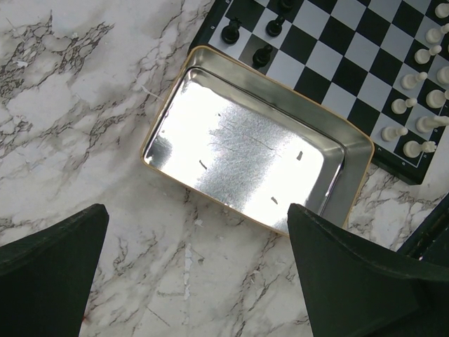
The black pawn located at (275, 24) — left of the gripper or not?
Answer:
no
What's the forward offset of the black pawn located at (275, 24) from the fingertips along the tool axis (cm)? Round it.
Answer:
22 cm
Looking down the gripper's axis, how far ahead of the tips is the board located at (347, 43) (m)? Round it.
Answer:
0.22 m
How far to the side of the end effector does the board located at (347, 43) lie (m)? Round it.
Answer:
0.15 m right
